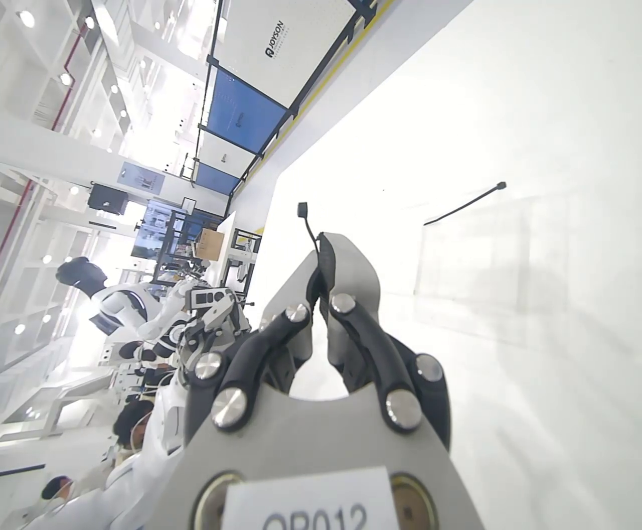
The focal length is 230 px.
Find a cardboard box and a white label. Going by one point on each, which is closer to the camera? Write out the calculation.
Cardboard box: at (210, 240), depth ≈ 169.7 cm
White label: at (355, 499), depth ≈ 4.3 cm
Compare the depths: 4.3 < 169.7
Closer: white label
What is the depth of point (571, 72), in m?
0.181
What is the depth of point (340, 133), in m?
0.484
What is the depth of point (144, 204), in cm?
385.2
